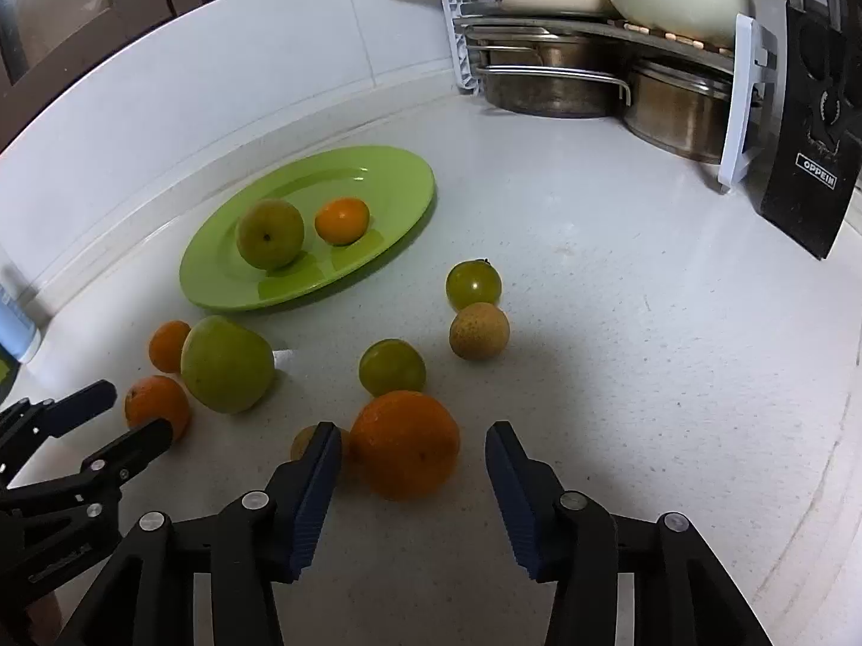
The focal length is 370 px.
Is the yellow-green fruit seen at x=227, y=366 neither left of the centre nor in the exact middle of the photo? No
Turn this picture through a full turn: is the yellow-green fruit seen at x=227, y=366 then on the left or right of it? Left
